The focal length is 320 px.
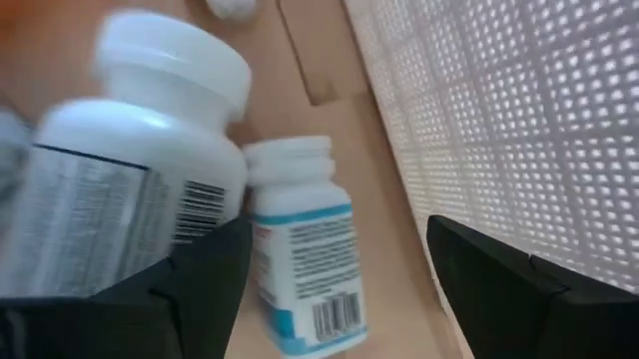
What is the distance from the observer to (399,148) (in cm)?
18.2

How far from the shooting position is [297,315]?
11.6cm

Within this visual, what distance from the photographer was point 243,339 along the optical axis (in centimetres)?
16.2

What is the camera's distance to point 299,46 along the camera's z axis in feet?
0.567

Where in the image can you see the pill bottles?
(299, 234)

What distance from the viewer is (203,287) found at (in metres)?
0.069

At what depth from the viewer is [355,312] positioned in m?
0.125

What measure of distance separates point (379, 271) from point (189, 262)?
0.461 feet

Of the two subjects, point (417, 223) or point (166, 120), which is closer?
point (166, 120)

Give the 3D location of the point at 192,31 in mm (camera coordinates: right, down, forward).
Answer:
(-38, -45, 98)

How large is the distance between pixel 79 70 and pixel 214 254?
11.6 centimetres

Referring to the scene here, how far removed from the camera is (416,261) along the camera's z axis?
0.201m

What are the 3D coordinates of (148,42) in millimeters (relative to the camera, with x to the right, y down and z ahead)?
(-48, -39, 92)

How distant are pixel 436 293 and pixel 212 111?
0.176 meters

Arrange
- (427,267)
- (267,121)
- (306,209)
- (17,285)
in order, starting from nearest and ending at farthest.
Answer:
1. (17,285)
2. (306,209)
3. (267,121)
4. (427,267)

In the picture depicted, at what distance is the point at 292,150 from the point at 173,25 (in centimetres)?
5.5

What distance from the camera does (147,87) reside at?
0.306 feet

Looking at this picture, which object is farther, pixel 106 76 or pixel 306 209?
pixel 306 209
